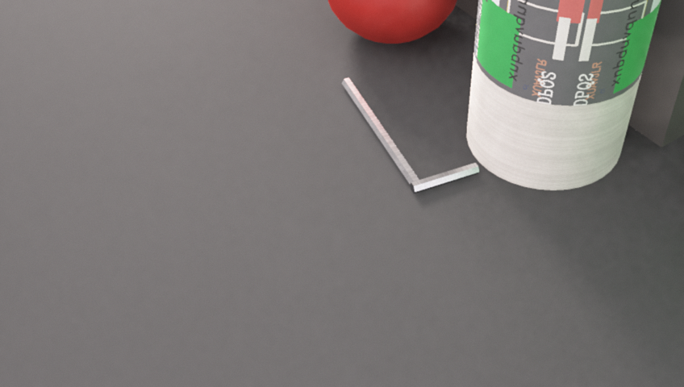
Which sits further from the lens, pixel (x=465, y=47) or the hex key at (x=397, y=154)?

Pixel (x=465, y=47).

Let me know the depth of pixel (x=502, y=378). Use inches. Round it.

About 10 in.

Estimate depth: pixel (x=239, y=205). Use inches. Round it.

About 13 in.

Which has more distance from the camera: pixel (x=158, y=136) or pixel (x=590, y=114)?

Pixel (x=158, y=136).

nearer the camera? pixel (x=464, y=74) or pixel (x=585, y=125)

Pixel (x=585, y=125).

